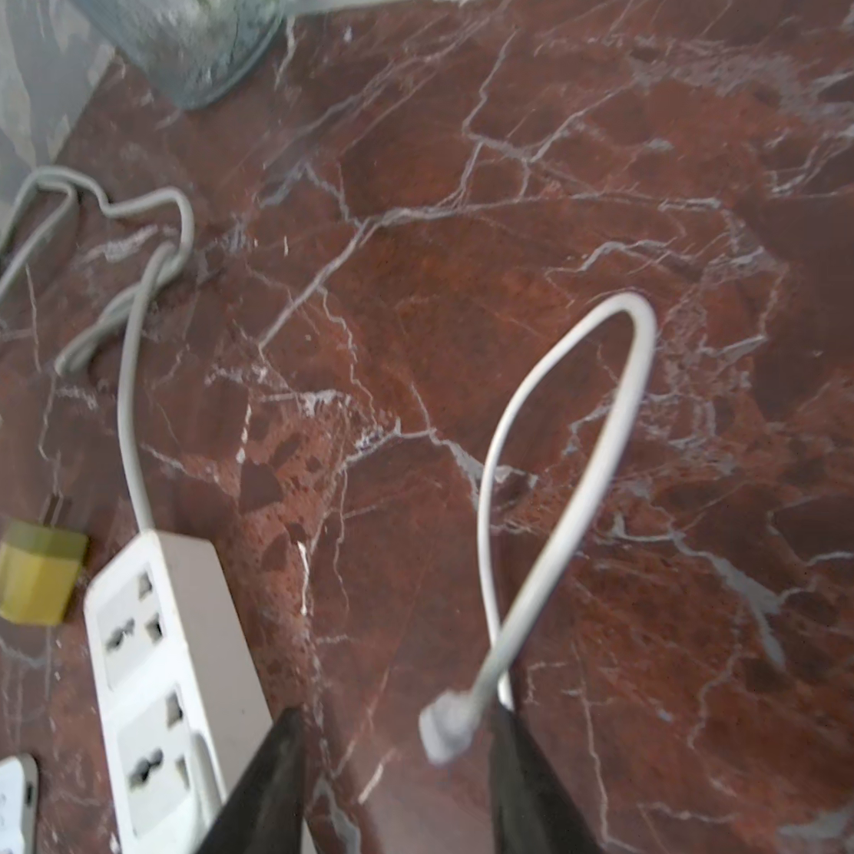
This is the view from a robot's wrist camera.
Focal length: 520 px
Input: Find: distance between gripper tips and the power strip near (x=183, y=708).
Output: 118 millimeters
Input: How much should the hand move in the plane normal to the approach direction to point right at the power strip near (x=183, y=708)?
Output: 74 millimeters left, 71 millimeters down
